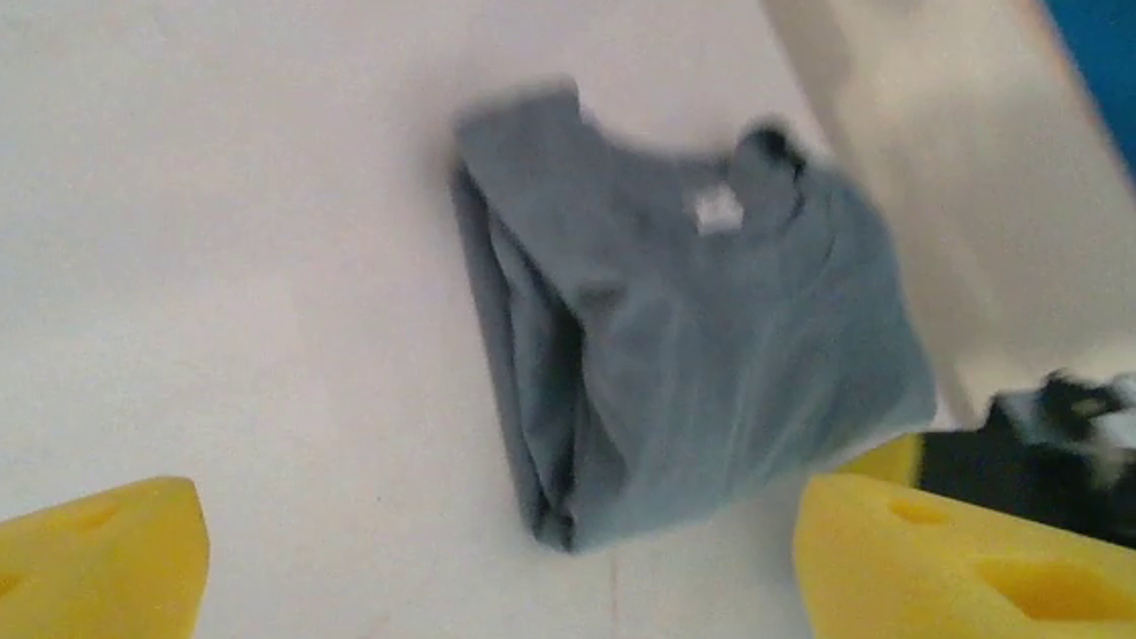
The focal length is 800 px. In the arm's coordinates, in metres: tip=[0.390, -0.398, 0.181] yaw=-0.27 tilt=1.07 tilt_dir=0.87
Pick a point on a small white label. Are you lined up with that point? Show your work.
Small white label: pixel (719, 211)
Spot straight below the gripper: (134, 580)
Offset right in the picture ≈ 0.204 m
Offset up in the picture ≈ 0.151 m
Picture right, in the arm's axes = (cos(yaw), sin(yaw)) = (cos(-0.27), sin(-0.27)) = (0.964, -0.267)
Picture up, in the arm's axes = (-sin(yaw), cos(yaw)) = (0.267, 0.964)
Move = offset right × picture right + offset up × picture up = 0.204 × (0.964, -0.267) + 0.151 × (0.267, 0.964) = (0.237, 0.091) m
Target = tip + move = (0.390, -0.398) + (0.237, 0.091) = (0.627, -0.307) m
Distance to move = √(0.237² + 0.091²) = 0.254 m
Lined up (within 0.02 m)? 0.254 ≥ 0.02, so no
